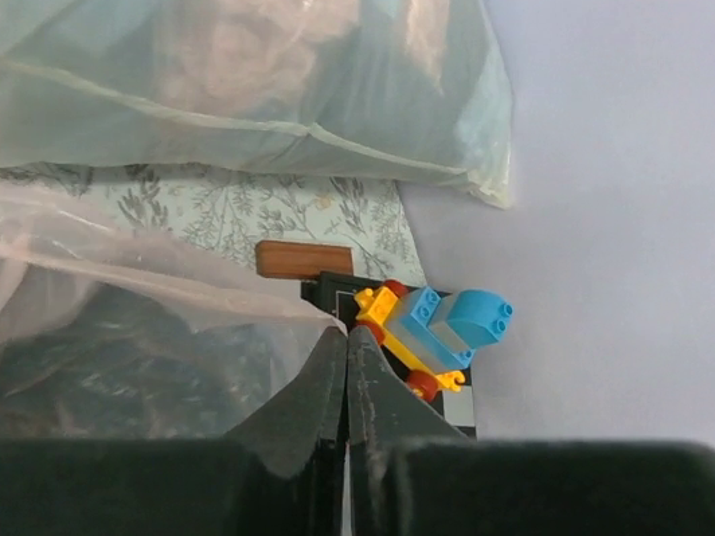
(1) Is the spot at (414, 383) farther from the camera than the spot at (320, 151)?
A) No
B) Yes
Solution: B
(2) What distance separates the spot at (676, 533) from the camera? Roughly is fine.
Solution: 3 centimeters.
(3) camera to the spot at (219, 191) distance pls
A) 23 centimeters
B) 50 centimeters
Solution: B
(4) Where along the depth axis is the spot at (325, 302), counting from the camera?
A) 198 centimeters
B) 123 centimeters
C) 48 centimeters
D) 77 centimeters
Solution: C
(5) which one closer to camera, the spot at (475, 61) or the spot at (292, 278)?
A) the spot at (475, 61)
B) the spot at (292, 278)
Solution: A
